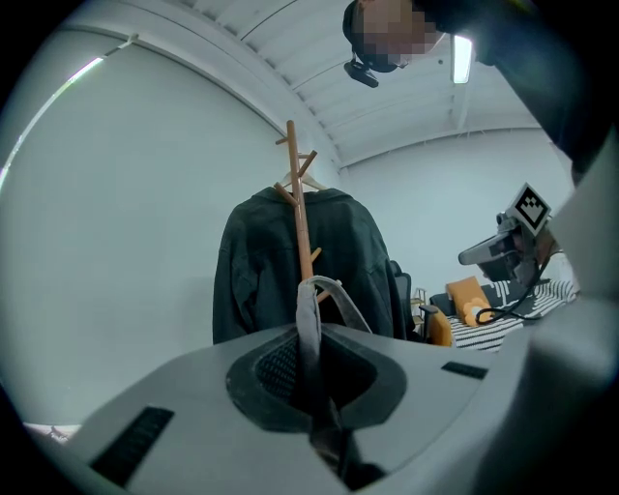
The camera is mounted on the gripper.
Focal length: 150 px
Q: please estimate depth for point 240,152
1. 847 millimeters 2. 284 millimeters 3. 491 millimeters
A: 1.
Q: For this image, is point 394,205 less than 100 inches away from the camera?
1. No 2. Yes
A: 2.
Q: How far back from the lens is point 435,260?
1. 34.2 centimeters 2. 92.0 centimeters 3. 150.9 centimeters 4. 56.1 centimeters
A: 3.
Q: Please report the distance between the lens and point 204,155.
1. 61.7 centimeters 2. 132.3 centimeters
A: 1.
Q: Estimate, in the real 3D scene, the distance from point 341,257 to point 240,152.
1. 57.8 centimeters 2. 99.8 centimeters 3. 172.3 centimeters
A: 2.
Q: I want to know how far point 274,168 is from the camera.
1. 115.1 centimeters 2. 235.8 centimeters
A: 1.
